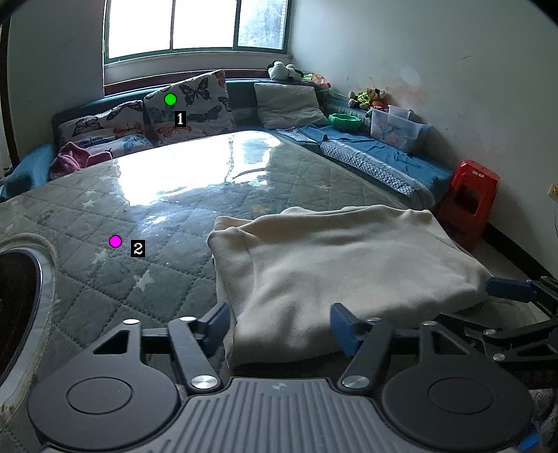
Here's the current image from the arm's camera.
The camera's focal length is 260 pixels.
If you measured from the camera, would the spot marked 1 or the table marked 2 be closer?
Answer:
table marked 2
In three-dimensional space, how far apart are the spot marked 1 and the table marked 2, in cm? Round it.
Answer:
163
